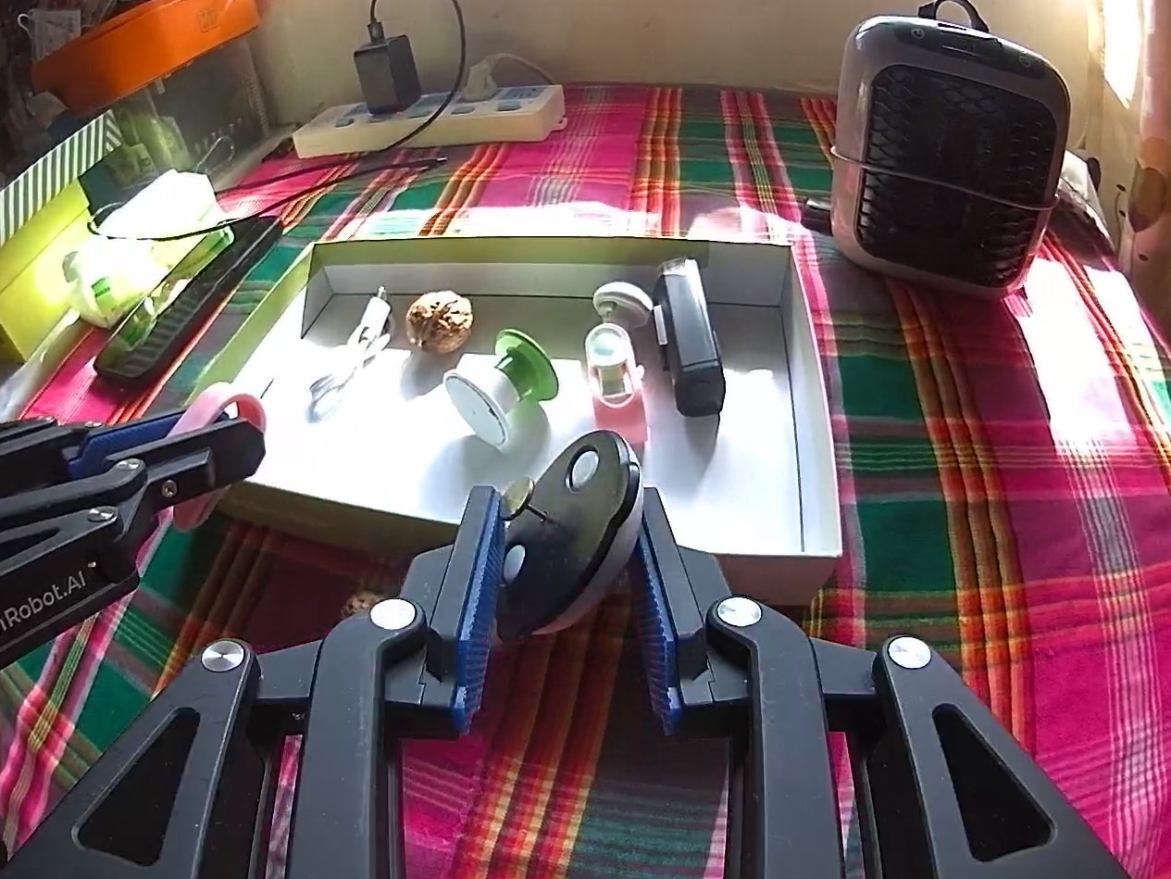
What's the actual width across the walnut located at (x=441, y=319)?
3.0 cm
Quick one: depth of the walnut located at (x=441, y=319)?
24.4 cm
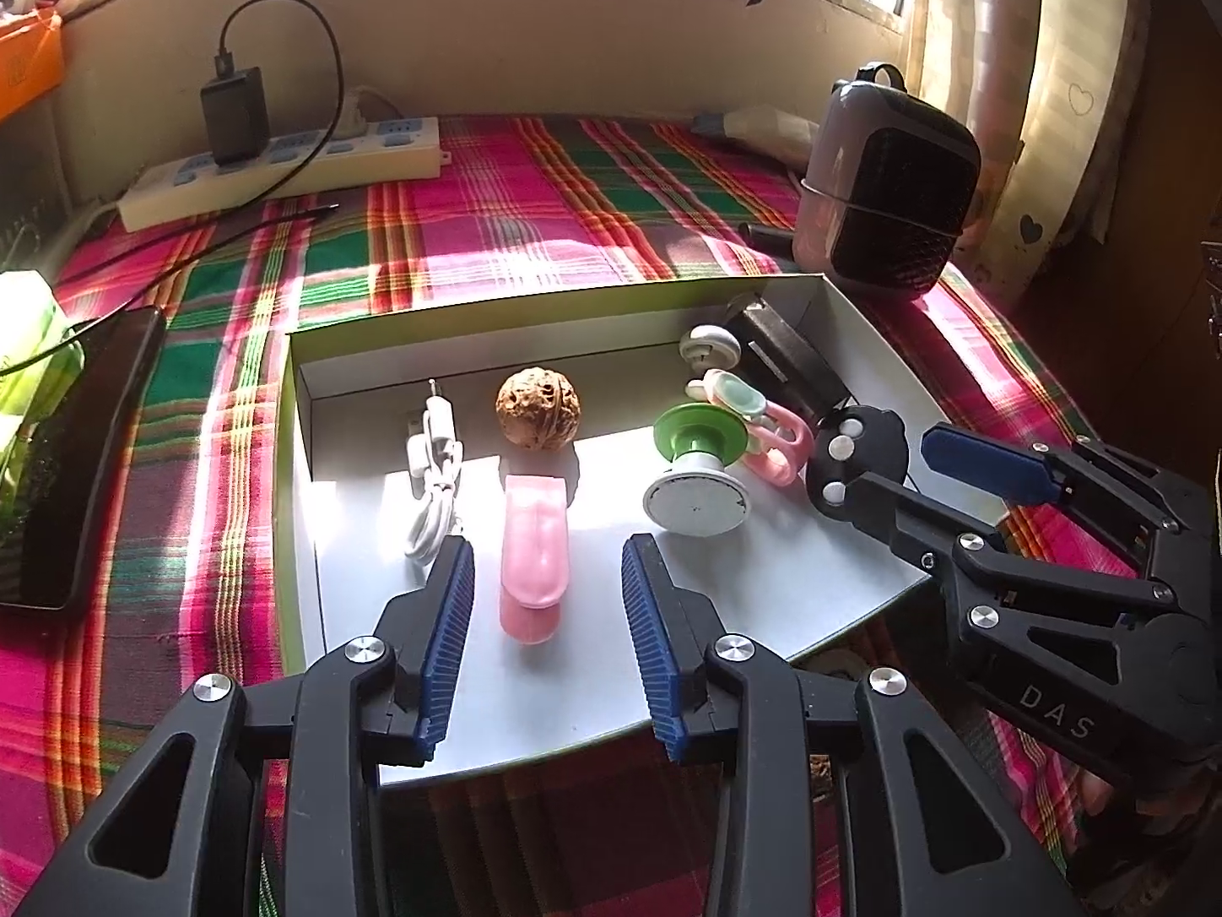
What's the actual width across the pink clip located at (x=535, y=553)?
1.8 cm
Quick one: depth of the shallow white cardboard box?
16.0 cm
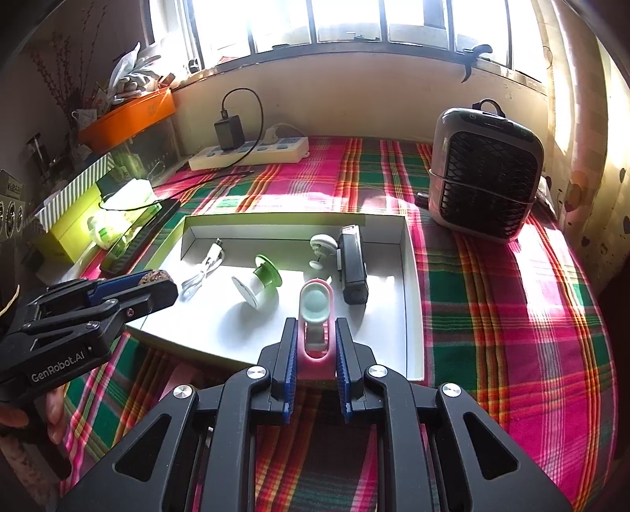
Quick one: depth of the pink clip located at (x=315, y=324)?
10.9 cm
